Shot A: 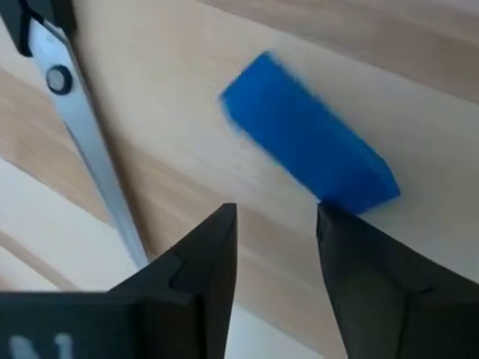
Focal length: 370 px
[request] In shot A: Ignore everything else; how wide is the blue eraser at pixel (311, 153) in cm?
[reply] 2.1
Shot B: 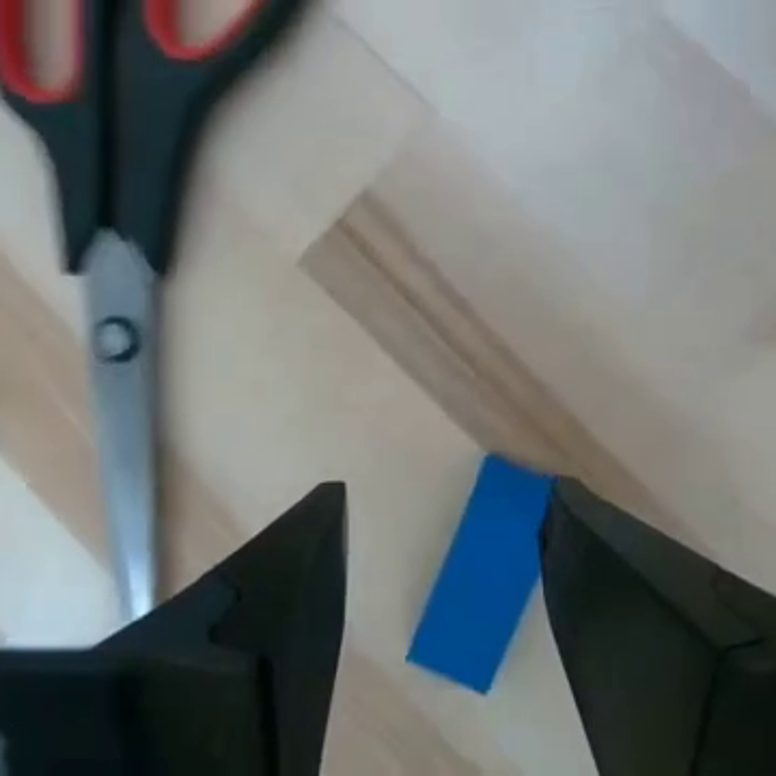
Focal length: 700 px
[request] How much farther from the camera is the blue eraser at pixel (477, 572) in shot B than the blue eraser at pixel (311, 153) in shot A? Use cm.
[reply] 4.5
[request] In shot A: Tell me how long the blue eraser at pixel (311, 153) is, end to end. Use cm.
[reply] 5.3
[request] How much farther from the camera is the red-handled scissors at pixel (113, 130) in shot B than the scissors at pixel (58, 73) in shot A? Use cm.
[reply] 2.0
